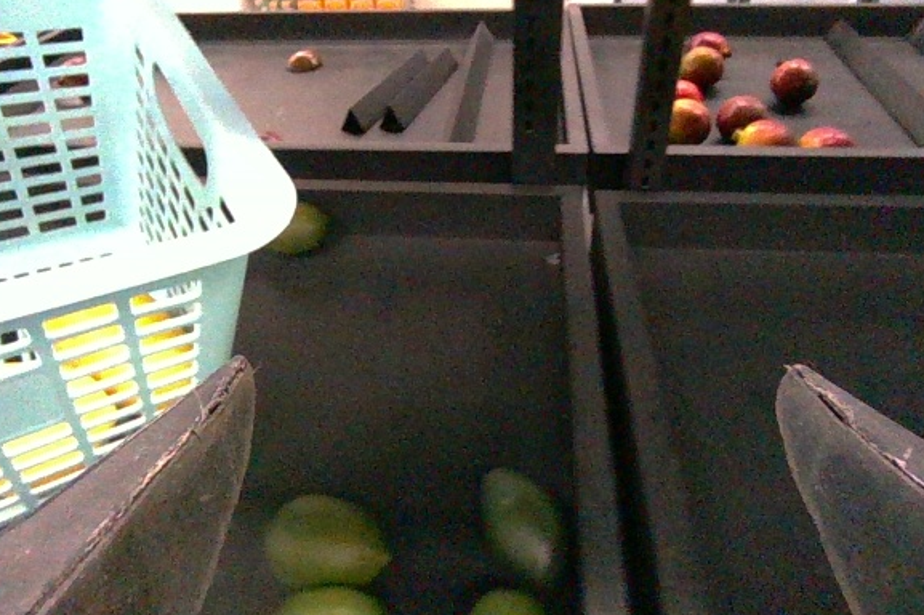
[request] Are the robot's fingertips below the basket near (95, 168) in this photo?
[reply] yes
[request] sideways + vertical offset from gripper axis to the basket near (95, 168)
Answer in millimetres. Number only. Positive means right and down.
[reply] (-269, 110)
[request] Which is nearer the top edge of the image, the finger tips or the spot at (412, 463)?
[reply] the finger tips
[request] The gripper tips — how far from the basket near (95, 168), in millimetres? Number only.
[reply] 445
